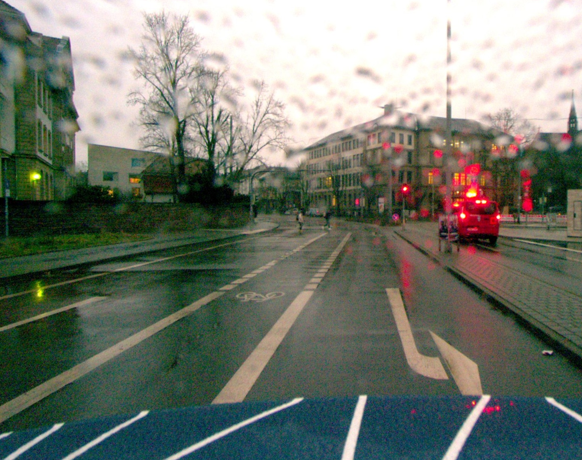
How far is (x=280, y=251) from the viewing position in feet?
53.2

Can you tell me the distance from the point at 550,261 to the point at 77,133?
249ft

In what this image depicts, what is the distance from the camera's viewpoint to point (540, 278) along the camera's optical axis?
7.78 m

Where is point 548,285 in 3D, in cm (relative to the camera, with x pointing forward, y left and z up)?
(692, -555, -121)

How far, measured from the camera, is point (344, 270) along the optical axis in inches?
408

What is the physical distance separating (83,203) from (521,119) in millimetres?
65885

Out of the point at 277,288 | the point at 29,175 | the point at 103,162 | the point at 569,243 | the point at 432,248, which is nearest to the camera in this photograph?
the point at 277,288

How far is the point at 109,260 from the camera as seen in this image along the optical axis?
47.4 ft

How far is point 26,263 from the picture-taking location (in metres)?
14.0

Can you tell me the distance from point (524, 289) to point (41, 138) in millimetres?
44520

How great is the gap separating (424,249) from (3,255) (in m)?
15.1

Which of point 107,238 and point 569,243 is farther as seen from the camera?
point 107,238

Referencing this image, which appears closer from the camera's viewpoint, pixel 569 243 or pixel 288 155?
pixel 569 243

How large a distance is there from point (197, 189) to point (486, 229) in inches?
983

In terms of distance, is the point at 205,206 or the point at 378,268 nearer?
the point at 378,268

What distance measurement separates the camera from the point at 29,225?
25984mm

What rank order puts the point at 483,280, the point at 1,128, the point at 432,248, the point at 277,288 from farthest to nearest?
the point at 1,128 > the point at 432,248 > the point at 277,288 > the point at 483,280

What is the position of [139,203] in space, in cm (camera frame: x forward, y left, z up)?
(2997, 1064, 202)

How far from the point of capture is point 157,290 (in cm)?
908

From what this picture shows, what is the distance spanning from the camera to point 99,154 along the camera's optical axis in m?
85.1

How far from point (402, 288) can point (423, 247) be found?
7.38 m

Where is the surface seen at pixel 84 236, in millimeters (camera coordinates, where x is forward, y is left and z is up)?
(22848, 10804, -279)

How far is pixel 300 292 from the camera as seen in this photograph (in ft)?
26.1
